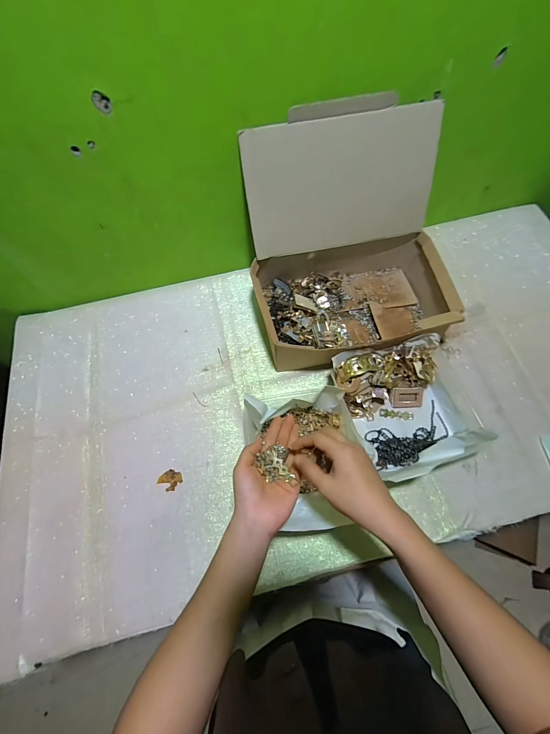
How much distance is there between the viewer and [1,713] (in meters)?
0.929

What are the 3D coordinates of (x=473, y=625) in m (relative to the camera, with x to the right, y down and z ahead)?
(0.170, 0.221, 0.265)

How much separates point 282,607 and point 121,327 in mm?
587

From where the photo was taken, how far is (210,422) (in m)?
0.565

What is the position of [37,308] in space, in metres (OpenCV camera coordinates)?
(-0.507, -0.124, 0.663)

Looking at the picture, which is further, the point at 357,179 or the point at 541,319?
the point at 541,319

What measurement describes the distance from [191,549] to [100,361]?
0.391 metres

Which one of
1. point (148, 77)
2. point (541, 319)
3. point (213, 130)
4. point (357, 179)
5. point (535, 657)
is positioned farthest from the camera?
point (541, 319)

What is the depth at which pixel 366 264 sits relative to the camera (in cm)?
66.4

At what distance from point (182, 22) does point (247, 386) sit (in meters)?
0.497

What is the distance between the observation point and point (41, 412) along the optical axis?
577mm

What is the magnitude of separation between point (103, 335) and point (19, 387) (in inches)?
6.92

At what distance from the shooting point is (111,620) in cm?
45.0

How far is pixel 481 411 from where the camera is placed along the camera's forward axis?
1.780 ft

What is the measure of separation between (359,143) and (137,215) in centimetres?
37.8

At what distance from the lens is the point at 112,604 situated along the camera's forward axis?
0.460 metres

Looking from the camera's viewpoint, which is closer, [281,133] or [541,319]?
[281,133]

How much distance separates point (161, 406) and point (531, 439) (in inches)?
25.39

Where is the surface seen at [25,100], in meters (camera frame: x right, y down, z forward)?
(-0.297, -0.318, 0.370)

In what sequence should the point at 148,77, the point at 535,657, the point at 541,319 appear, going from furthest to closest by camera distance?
the point at 541,319 > the point at 148,77 > the point at 535,657

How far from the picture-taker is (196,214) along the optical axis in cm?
54.6

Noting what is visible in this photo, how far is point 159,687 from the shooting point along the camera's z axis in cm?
26.4

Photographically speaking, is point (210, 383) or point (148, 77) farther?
point (210, 383)
